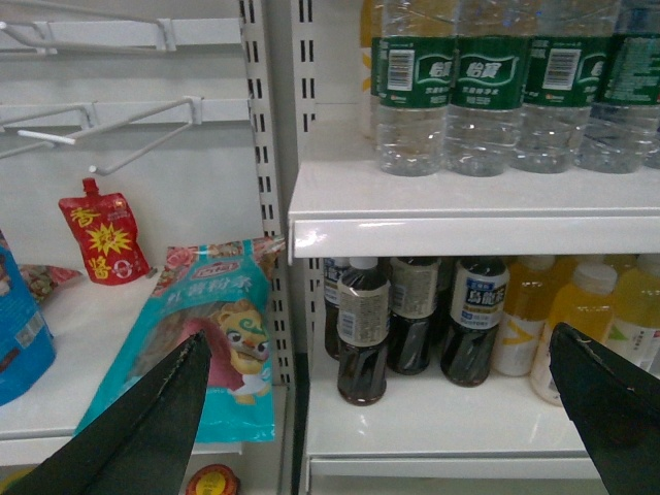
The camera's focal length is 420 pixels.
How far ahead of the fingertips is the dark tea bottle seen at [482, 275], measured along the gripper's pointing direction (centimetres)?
32 centimetres
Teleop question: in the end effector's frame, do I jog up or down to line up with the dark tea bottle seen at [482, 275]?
down
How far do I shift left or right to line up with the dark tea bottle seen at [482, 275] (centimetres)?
right: 16 centimetres
